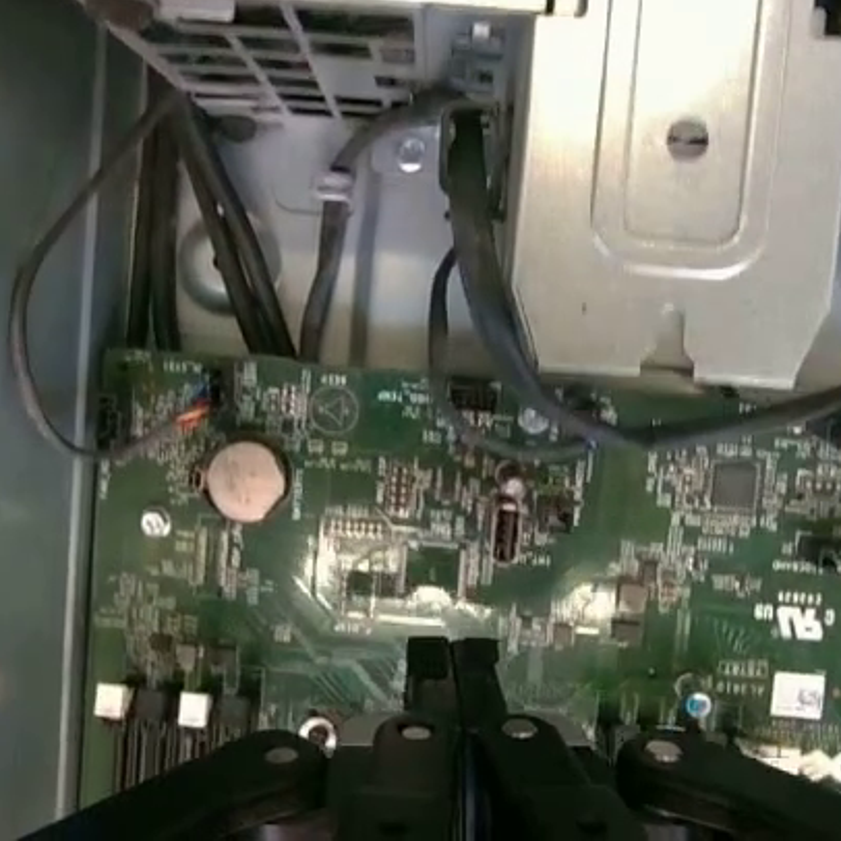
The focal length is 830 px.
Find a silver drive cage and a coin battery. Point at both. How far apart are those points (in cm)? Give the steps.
Silver drive cage: at (676, 117), depth ≈ 12.2 cm
Coin battery: at (245, 477), depth ≈ 20.4 cm
Offset in the image plane ≈ 10.4 cm
Depth offset = 20.4 - 12.2 = 8.2 cm
Distance = √(offset in the image plane² + depth offset²) = √(10.4² + 8.2²) = 13.2 cm
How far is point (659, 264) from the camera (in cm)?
12.3
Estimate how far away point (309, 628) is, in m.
0.212
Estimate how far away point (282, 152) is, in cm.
22.1
